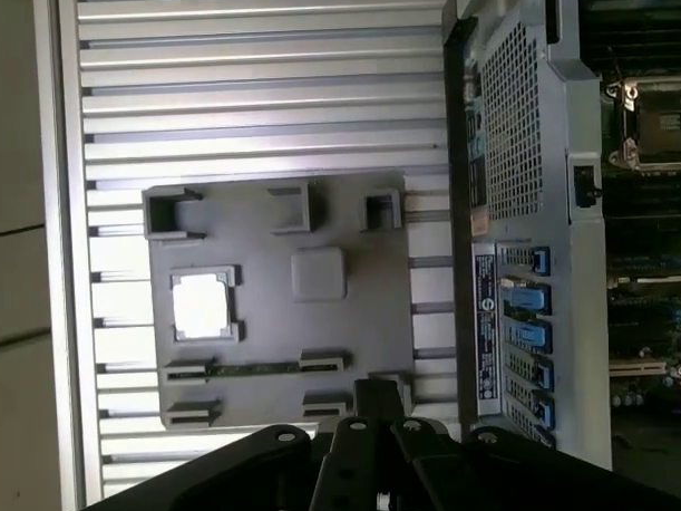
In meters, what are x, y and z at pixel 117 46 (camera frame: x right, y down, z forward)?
(-0.191, -0.180, 0.377)

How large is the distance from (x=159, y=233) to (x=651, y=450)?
38.6cm

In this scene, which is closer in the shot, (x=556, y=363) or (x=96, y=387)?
(x=556, y=363)

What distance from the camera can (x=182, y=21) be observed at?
377 mm

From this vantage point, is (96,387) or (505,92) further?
(96,387)

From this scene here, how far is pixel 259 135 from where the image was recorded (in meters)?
0.378

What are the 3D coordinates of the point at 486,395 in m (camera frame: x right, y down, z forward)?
(0.121, 0.116, 0.360)

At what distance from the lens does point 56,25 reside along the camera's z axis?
385 mm

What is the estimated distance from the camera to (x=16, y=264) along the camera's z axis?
119.9cm

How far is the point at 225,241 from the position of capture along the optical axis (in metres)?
0.371

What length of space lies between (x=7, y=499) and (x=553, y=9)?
5.485ft

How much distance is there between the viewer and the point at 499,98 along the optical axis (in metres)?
0.285

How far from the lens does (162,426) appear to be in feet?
1.248

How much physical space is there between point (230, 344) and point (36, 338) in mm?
446

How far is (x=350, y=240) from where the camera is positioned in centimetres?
37.3

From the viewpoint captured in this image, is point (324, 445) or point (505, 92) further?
point (505, 92)

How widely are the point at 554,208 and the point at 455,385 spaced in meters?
0.210

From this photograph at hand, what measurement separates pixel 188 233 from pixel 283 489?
0.887 ft

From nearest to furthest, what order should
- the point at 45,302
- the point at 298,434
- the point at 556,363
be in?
the point at 298,434
the point at 556,363
the point at 45,302

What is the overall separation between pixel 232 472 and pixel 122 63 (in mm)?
392

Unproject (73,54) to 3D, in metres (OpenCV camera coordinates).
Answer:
(-0.230, -0.173, 0.377)

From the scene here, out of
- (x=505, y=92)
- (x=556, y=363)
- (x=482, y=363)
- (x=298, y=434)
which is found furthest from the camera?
(x=482, y=363)

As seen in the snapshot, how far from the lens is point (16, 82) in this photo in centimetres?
120.2
